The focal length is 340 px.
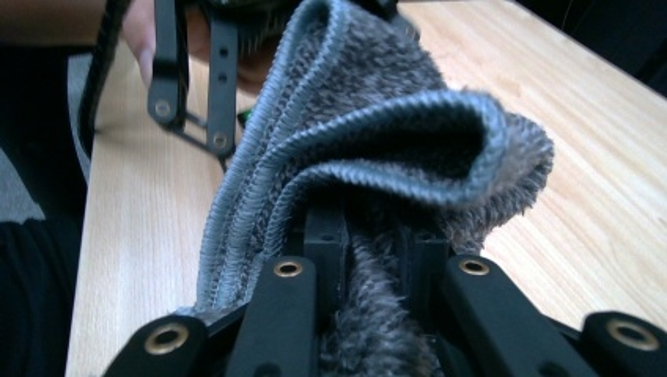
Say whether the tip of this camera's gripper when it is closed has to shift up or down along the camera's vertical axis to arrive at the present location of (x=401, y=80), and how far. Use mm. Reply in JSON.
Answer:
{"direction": "up", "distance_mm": 33}

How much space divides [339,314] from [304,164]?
37 mm

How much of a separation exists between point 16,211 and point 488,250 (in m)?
1.194

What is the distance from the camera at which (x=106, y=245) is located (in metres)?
0.213

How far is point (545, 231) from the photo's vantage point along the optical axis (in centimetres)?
25.6

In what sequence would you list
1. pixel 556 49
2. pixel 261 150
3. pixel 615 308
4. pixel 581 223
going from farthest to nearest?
pixel 556 49, pixel 581 223, pixel 615 308, pixel 261 150

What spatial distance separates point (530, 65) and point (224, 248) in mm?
461

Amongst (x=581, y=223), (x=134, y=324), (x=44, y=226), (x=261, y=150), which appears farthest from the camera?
(x=44, y=226)

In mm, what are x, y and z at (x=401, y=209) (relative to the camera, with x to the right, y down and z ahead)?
(18, 6, 87)

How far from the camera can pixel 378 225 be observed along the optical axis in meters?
0.094

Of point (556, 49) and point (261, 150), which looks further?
point (556, 49)

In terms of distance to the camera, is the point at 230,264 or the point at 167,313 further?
the point at 167,313

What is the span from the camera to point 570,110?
0.367 meters

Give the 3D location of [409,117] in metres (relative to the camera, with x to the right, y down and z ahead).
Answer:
(0.017, -0.015, 0.074)

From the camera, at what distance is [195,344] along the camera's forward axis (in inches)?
2.18

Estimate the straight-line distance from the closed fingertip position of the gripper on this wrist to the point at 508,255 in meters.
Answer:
0.176

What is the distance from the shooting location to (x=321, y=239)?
0.077 m

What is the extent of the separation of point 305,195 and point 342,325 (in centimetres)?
3.4

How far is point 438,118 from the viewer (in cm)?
7.4

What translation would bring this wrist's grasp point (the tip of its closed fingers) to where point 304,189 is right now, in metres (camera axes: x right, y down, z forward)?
(-0.016, -0.006, -0.024)

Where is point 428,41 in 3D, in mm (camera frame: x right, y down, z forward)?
(123, -188, 437)

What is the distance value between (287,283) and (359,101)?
0.155ft

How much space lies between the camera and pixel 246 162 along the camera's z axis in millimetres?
90

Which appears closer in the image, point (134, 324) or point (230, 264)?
point (230, 264)

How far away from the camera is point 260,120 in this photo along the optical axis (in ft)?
0.289

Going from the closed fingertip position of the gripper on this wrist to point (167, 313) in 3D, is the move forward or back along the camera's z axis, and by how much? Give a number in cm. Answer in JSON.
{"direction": "forward", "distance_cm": 7.8}

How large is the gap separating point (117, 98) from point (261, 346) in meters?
0.331
